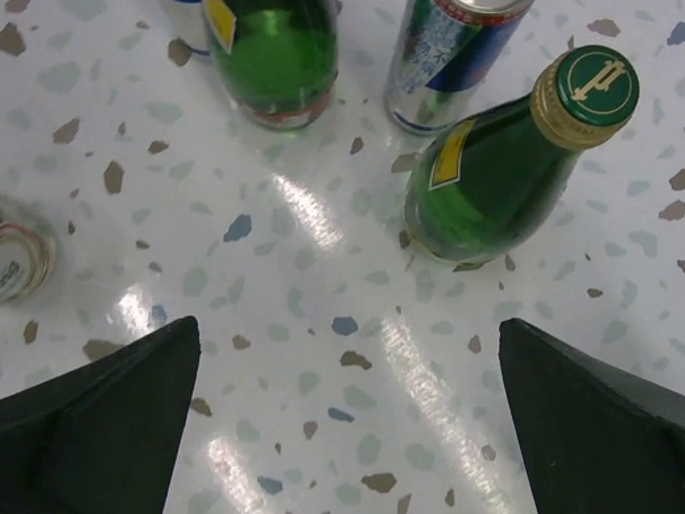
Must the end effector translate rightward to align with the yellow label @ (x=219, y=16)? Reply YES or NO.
NO
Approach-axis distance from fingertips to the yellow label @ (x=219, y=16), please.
Close to 14.5 centimetres.
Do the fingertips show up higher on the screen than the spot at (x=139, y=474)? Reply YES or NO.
YES.
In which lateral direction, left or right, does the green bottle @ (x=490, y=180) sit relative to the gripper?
Easy: right.
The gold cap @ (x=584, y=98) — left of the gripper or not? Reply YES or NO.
NO
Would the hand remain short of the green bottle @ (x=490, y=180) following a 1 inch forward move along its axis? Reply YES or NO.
YES
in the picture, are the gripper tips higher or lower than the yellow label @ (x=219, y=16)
In the picture, the gripper tips appear lower than the yellow label @ (x=219, y=16).
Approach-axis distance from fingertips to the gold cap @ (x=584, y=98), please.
Estimated 4.8 centimetres.
